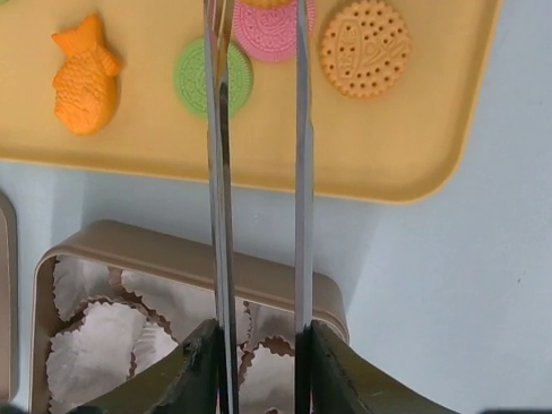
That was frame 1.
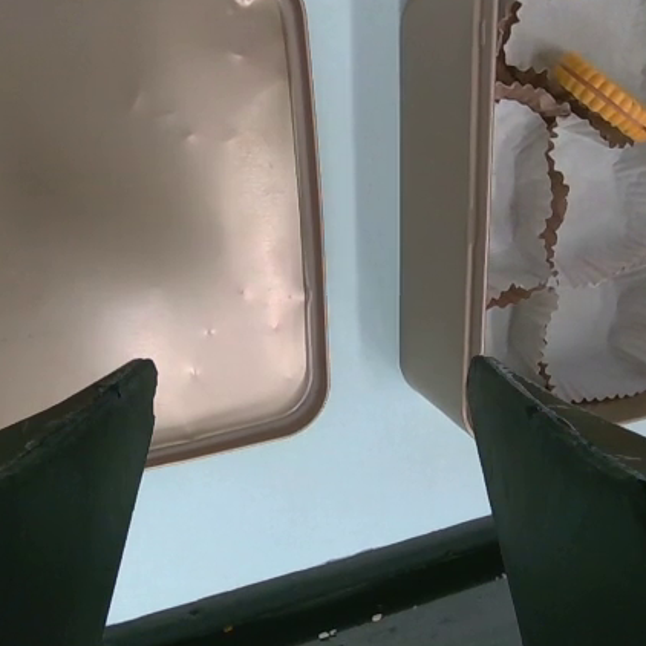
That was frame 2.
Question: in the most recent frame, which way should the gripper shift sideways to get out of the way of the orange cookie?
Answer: Left

